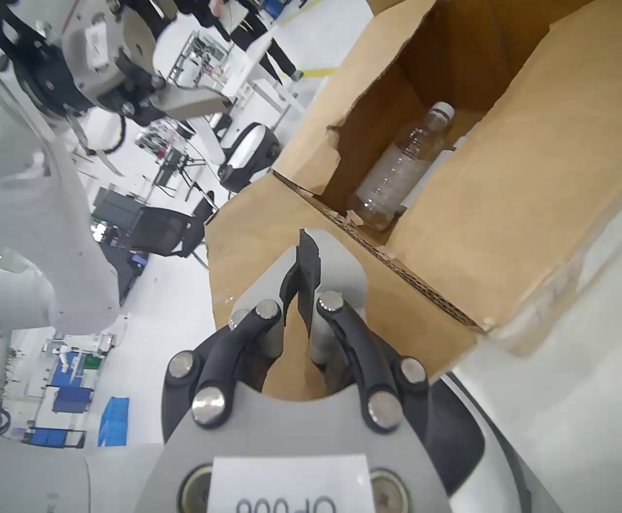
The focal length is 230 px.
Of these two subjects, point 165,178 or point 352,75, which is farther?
point 165,178

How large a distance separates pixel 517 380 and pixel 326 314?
20.8 cm

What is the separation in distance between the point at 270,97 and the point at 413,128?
2.700 metres

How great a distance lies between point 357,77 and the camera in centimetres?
23.5

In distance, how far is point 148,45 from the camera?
0.182 metres

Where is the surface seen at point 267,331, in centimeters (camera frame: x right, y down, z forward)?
(-1.2, 2.9, 7.9)

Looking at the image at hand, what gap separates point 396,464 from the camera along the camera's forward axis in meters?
0.047

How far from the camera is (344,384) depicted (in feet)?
0.246

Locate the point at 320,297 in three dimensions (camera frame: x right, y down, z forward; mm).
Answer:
(6, 19, 86)

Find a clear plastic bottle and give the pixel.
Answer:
[401,167]

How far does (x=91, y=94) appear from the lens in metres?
0.161

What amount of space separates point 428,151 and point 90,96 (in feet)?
1.144

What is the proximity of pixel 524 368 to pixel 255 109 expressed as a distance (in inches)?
162.95

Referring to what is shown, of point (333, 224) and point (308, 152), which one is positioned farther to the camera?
point (308, 152)

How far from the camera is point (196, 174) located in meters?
4.242

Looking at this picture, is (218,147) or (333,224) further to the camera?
(218,147)

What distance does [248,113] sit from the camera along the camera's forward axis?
12.391 ft

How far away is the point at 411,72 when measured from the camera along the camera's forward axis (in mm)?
303
